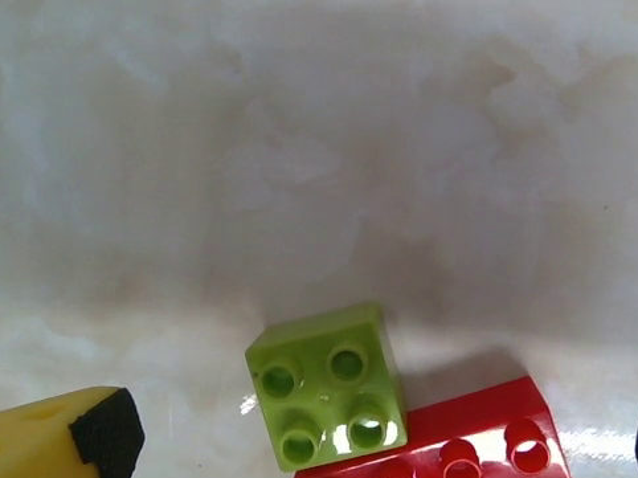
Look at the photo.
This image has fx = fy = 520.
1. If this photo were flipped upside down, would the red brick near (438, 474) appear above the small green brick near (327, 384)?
yes
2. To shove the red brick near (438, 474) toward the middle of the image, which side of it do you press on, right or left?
right
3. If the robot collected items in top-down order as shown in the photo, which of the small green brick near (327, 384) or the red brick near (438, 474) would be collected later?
the red brick
